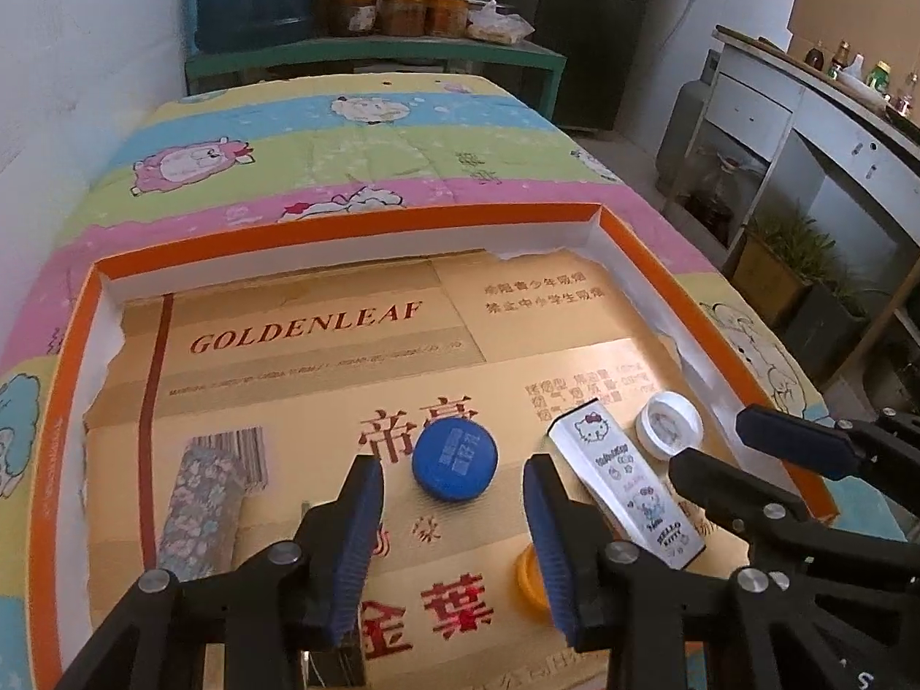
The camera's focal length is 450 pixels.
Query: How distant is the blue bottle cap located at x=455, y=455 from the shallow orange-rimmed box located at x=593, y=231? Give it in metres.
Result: 0.185
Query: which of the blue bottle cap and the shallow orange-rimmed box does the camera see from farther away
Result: shallow orange-rimmed box
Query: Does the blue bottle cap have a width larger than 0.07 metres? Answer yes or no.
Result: No
